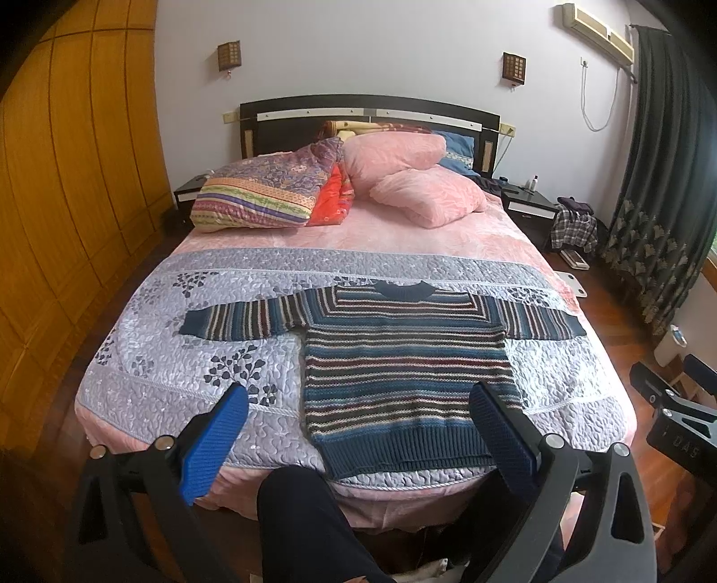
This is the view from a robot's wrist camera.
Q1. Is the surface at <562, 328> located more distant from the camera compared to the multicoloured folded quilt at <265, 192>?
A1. no

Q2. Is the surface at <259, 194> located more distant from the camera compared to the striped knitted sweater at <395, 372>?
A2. yes

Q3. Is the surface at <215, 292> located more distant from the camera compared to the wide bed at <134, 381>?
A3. yes

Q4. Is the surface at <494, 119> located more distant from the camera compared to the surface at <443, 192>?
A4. yes

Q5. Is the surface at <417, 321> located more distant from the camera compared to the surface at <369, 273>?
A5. no

